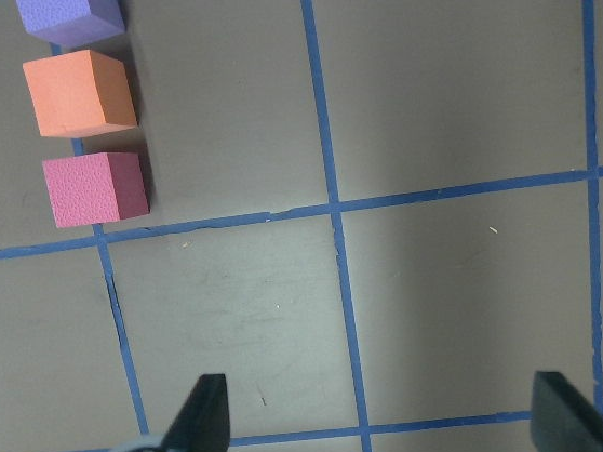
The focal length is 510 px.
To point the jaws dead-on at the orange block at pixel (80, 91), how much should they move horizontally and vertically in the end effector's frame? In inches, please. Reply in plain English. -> The alignment correction needed for the orange block at pixel (80, 91) in gripper coordinates is 9.3 in to the left and 4.7 in up.
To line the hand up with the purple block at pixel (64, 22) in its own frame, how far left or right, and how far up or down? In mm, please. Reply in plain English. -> In gripper coordinates, pointing the fingers straight at the purple block at pixel (64, 22) calls for a shift of 243 mm to the left and 174 mm up.
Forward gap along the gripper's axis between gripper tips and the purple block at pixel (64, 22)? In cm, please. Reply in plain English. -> In the pointing direction, the distance still to close between the jaws and the purple block at pixel (64, 22) is 28.4 cm.
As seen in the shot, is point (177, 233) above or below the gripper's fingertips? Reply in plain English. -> In the shot, point (177, 233) is above the gripper's fingertips.
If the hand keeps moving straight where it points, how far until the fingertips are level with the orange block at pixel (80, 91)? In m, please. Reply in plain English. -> The remaining forward travel before the fingers are even with the orange block at pixel (80, 91) is 0.288 m.
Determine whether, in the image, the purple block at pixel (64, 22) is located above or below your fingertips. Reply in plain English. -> In the image, the purple block at pixel (64, 22) is above the fingertips.
